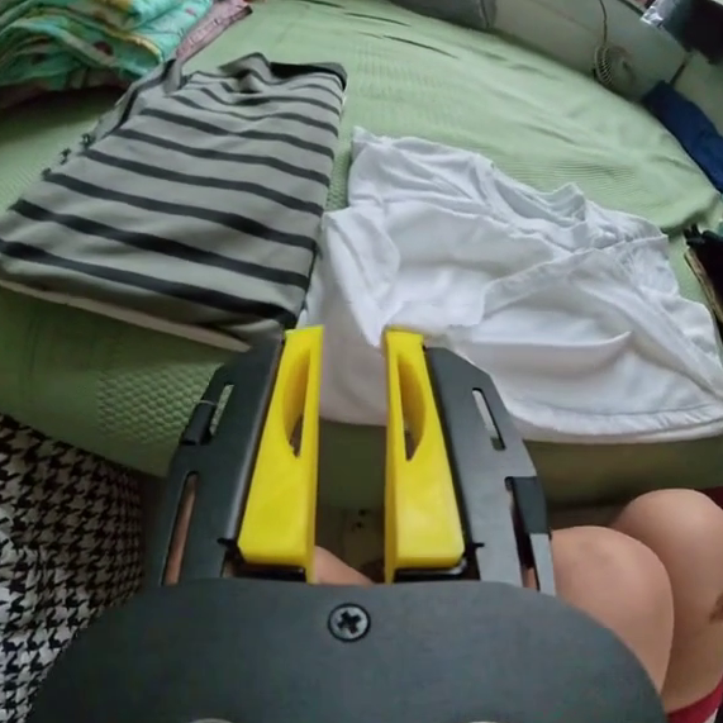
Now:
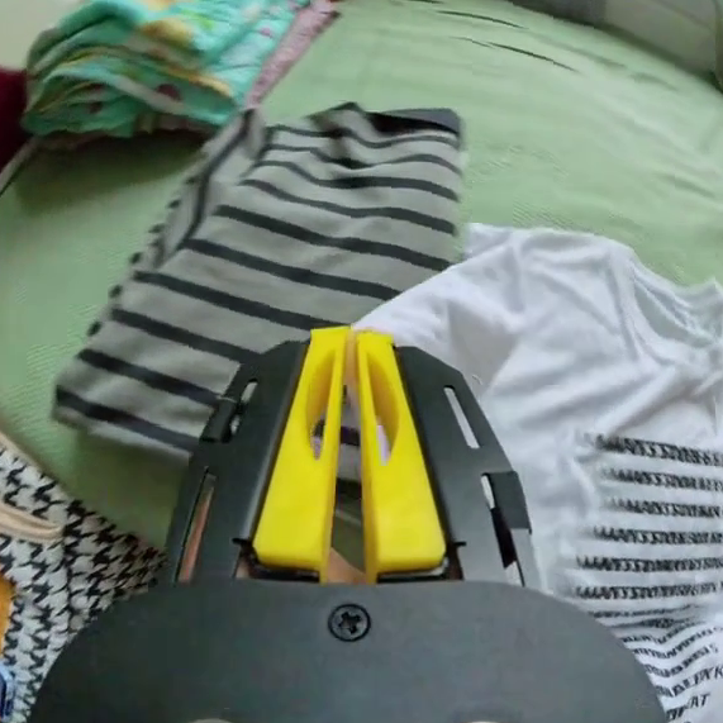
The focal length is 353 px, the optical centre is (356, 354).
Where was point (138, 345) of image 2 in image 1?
[62, 198]
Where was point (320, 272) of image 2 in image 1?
[222, 151]
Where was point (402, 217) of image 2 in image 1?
[292, 118]
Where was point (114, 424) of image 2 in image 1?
[29, 260]
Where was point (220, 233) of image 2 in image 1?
[142, 125]
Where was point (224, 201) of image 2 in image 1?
[147, 106]
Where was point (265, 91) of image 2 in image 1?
[182, 60]
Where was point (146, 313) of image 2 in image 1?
[72, 175]
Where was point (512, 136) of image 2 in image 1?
[391, 91]
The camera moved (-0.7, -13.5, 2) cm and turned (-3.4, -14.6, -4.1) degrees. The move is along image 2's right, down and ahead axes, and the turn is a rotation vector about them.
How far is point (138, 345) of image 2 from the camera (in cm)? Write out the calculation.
In image 1: (62, 198)
Lens distortion: too large to triangulate
Estimated depth ≈ 21.2 cm
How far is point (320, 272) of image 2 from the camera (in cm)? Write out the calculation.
In image 1: (222, 151)
Lens distortion: too large to triangulate
Estimated depth ≈ 24.8 cm
